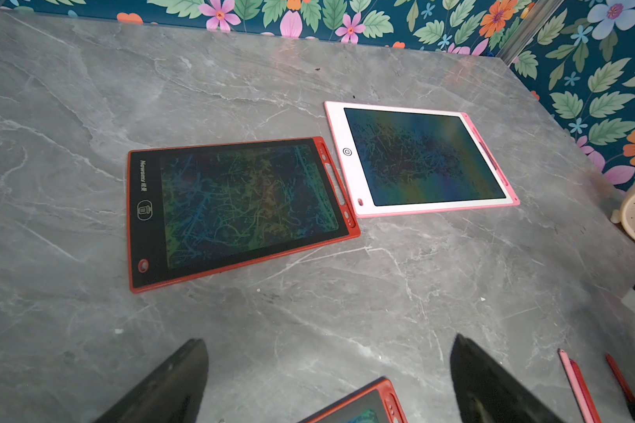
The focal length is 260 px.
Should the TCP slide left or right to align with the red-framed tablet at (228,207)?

left

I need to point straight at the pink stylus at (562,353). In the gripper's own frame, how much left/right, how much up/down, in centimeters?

right: 26 centimeters, then down: 19 centimeters

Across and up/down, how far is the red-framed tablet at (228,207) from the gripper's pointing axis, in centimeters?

left: 11 centimeters, then down: 4 centimeters

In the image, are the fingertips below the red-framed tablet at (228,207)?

yes

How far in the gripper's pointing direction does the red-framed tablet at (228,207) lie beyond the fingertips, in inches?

about 7 inches

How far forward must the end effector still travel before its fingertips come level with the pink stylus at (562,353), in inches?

about 5 inches

